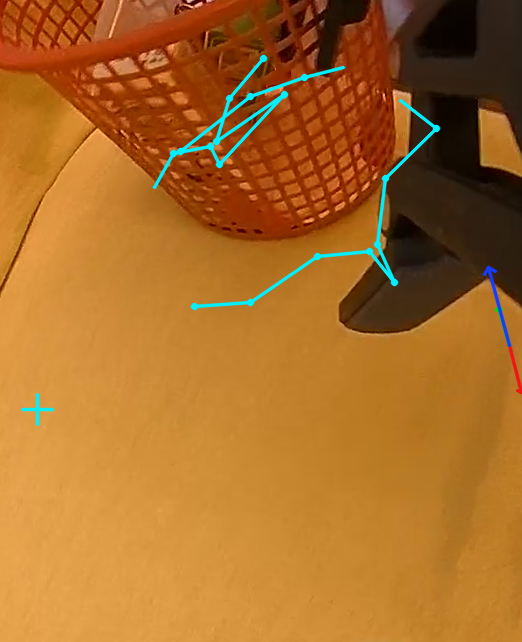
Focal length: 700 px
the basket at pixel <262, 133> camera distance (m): 0.326
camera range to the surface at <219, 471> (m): 0.376
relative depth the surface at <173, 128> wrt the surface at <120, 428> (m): -0.095
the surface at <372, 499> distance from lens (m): 0.339
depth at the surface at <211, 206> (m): 0.399
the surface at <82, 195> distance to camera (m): 0.512
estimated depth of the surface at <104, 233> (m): 0.485
